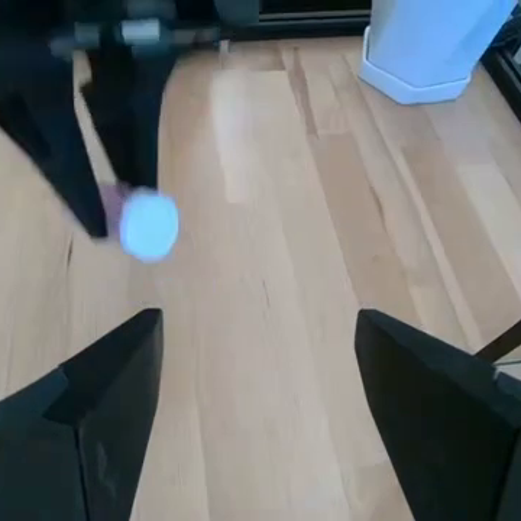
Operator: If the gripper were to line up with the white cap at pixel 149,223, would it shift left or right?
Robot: Left
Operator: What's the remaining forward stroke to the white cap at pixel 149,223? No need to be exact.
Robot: ~0.09 meters
